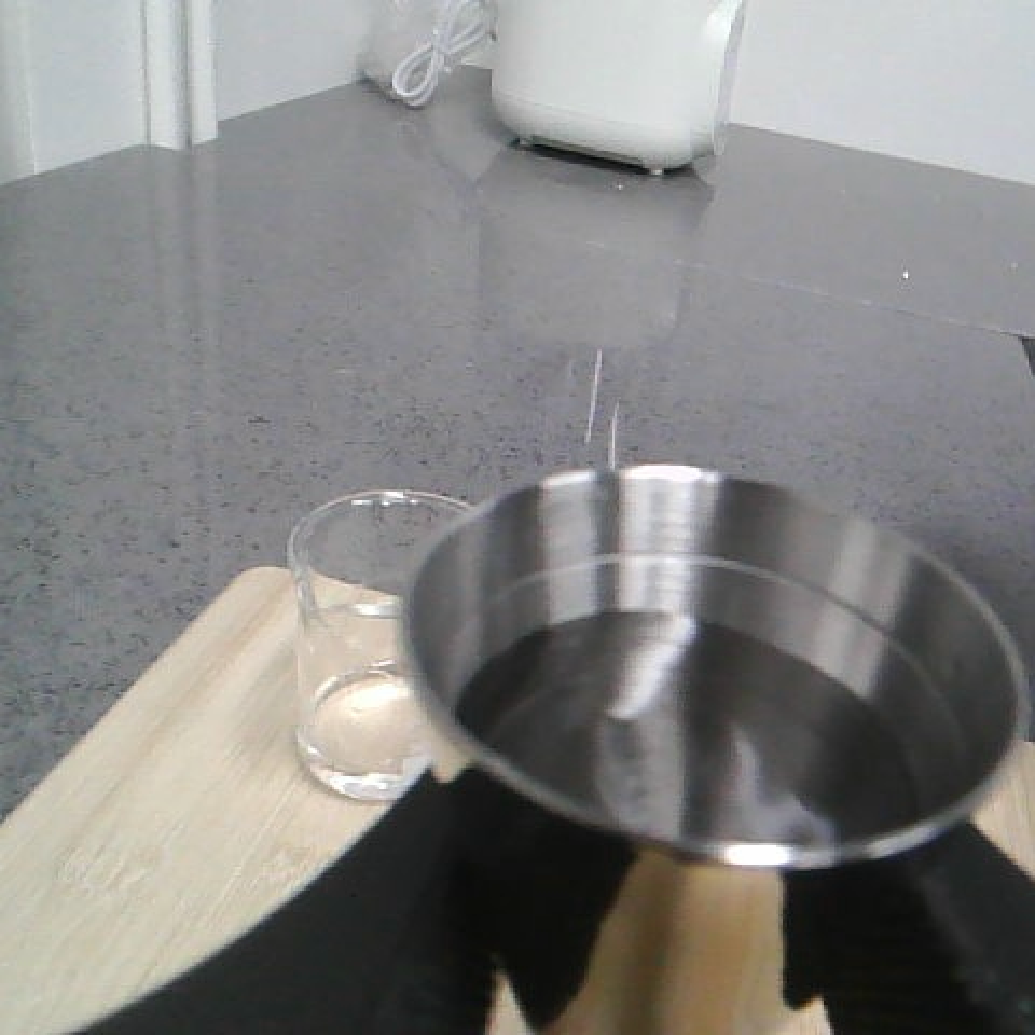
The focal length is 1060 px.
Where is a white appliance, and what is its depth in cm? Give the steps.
Pixel: (622, 80)
Endpoints: (492, 86), (732, 86)
Apparent span = 732 - 492 = 240 px
True span ≈ 20.6 cm
Depth = focal length * true span / apparent span = 1060 * 20.6 / 240 = 91.0 cm
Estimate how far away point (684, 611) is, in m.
0.130
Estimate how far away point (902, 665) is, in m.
0.118
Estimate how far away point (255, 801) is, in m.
0.252
